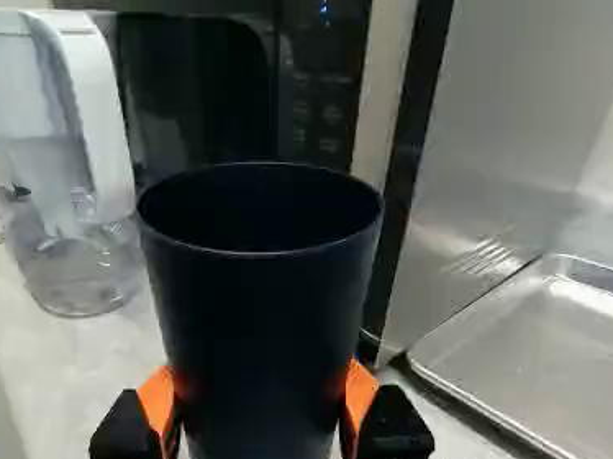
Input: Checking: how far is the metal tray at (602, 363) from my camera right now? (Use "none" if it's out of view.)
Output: 0.362 metres.
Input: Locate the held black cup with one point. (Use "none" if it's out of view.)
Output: (258, 320)
